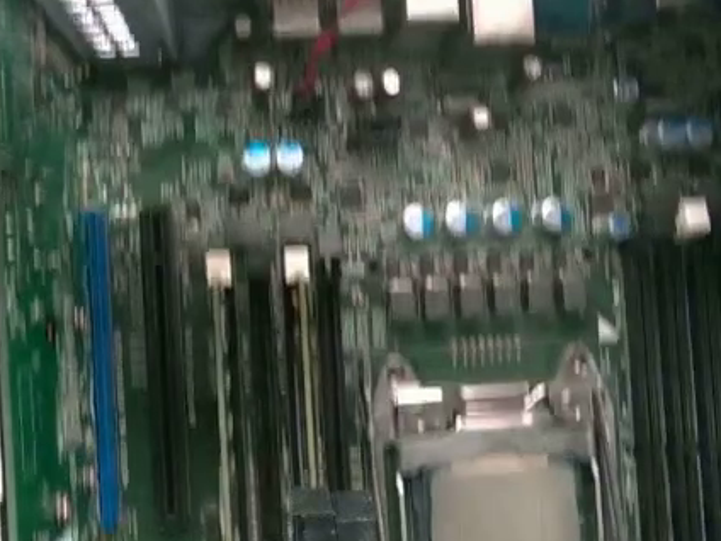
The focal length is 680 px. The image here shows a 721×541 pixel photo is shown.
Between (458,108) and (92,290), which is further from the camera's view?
(458,108)

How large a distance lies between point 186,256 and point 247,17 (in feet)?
0.23

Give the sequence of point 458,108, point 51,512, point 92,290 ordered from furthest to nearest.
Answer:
point 458,108, point 92,290, point 51,512

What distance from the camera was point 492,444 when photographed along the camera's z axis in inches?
7.99

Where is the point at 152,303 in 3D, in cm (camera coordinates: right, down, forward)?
(-6.0, 1.0, 19.1)

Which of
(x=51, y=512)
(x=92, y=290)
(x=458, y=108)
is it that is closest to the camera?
(x=51, y=512)

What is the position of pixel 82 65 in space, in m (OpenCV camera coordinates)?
(-0.079, -0.059, 0.184)

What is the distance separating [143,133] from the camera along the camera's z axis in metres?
0.20

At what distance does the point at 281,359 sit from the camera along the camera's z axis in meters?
0.20

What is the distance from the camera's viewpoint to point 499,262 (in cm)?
20.9

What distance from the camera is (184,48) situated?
19.7cm

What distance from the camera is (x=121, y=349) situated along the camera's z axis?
0.630ft

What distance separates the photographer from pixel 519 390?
207 millimetres

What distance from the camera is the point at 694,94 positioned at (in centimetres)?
22.1

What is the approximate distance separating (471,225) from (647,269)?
0.183 ft

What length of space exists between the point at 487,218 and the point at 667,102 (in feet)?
0.23

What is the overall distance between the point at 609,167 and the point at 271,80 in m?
0.11

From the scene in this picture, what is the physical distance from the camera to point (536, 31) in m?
0.21

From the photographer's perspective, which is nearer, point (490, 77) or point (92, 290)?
point (92, 290)

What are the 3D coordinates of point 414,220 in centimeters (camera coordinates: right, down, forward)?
(1.5, -1.5, 20.1)

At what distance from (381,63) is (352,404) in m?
0.10

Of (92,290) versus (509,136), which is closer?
(92,290)

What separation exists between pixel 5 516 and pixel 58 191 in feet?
0.25
